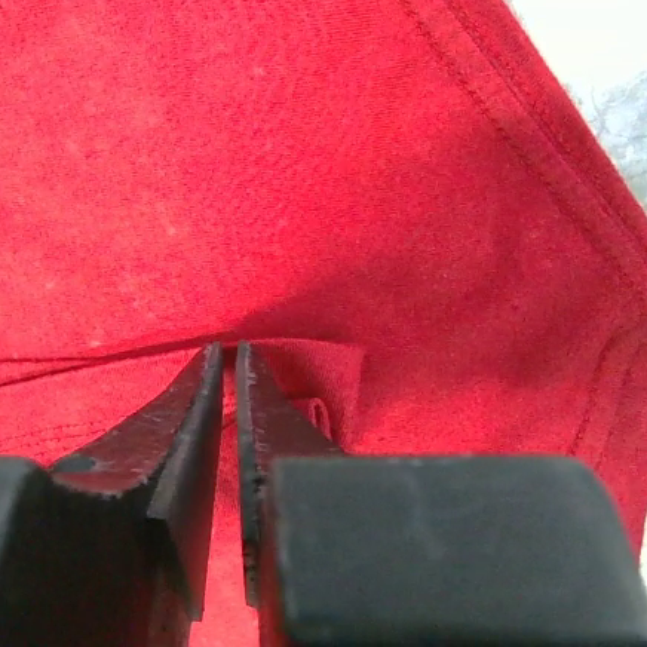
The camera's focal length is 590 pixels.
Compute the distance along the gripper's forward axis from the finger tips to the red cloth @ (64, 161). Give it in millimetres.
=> 38mm
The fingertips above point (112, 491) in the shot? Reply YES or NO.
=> YES
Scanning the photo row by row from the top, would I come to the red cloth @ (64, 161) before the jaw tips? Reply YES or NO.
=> YES
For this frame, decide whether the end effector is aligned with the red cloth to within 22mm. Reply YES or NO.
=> NO
